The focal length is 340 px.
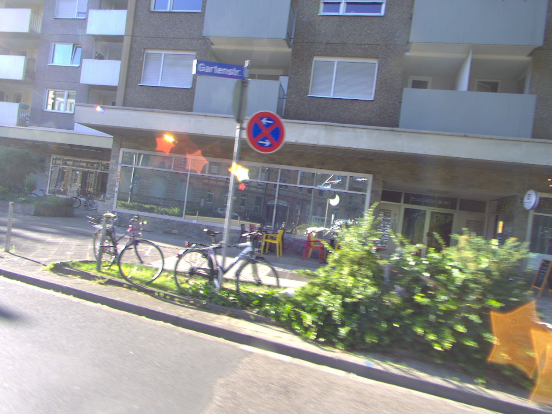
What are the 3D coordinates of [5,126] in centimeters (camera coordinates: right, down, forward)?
(-1617, -462, 2125)

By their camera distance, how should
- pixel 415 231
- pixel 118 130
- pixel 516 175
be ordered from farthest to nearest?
pixel 415 231, pixel 118 130, pixel 516 175

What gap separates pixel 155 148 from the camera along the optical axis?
13.3 meters

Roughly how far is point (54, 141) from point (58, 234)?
1185 cm

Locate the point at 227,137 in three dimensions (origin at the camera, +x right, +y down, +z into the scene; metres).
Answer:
(-1.53, -2.15, 11.03)

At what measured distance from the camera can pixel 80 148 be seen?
19906 mm

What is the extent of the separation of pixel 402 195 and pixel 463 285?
10.6 meters

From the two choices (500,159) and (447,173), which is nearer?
(500,159)

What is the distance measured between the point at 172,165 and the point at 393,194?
8.81 metres

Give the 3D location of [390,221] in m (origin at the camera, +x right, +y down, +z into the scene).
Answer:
(4.70, 0.57, 13.76)

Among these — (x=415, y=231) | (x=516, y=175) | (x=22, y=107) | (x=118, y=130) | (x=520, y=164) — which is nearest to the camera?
(x=520, y=164)

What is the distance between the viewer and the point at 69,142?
19.2 m

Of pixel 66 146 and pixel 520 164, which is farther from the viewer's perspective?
pixel 66 146

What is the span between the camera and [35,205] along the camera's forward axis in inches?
550

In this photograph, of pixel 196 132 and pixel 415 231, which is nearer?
pixel 196 132

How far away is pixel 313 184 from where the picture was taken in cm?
1178

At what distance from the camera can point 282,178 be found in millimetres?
12083

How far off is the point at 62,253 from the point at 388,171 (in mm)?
9316

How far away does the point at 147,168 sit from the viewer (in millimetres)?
13406

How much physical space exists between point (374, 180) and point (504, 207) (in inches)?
225

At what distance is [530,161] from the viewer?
8.92m

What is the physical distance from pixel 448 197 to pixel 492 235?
2140 millimetres

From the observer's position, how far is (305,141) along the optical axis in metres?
10.4
